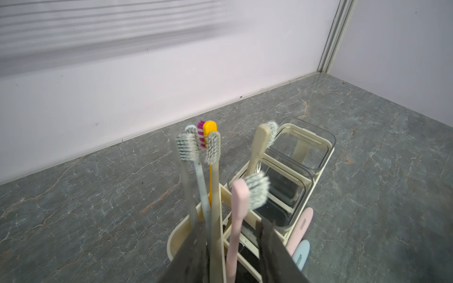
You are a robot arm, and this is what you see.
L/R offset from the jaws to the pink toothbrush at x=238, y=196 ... Right: 0.2 inches.
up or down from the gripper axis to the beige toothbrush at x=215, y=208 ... Down.
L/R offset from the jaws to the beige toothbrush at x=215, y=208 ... Left: 0.5 inches.
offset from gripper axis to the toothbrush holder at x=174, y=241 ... Left: 1.8 inches / down: 1.9 inches.
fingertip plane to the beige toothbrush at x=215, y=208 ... 1.6 inches.
